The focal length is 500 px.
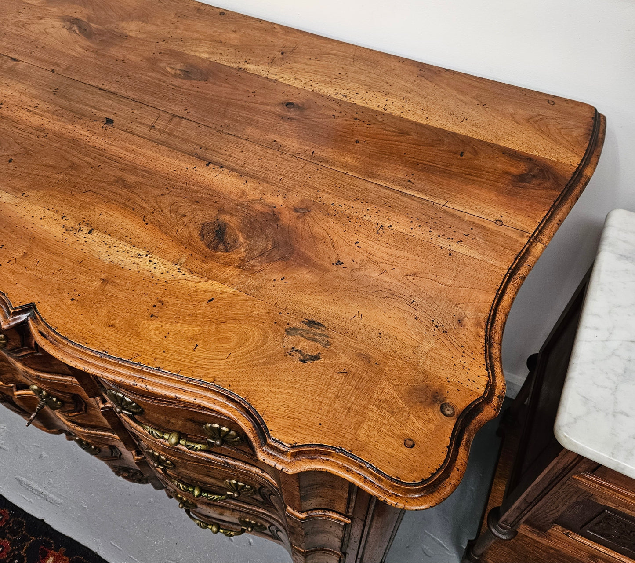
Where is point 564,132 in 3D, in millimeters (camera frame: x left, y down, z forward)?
(-380, -229, 764)

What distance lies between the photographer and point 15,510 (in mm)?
1227

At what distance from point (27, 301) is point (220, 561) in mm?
857

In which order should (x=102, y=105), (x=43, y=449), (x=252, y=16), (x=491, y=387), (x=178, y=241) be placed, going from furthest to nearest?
1. (x=43, y=449)
2. (x=252, y=16)
3. (x=102, y=105)
4. (x=178, y=241)
5. (x=491, y=387)

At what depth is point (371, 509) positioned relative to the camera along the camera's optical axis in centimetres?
65

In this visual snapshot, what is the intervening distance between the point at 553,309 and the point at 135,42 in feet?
3.45

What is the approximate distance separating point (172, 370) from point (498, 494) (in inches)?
36.0

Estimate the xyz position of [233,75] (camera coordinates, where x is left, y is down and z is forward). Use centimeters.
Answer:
(14, -35, 83)

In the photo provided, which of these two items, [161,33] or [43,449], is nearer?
[161,33]

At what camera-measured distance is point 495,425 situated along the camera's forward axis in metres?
1.33

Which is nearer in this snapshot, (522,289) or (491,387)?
(491,387)

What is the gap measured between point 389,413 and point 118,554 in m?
0.98

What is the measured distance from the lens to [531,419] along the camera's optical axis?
102 centimetres

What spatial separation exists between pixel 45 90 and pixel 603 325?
37.0 inches

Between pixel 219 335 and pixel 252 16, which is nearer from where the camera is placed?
pixel 219 335

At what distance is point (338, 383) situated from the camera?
523mm

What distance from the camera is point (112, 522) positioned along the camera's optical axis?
47.4 inches

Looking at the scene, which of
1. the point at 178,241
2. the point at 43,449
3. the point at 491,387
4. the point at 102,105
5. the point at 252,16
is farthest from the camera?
the point at 43,449

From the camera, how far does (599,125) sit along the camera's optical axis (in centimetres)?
78

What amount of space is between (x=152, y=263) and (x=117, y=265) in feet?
0.14

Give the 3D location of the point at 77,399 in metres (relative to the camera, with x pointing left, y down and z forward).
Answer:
(0.43, 0.21, 0.90)

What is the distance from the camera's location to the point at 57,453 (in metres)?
1.32

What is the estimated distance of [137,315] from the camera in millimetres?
575
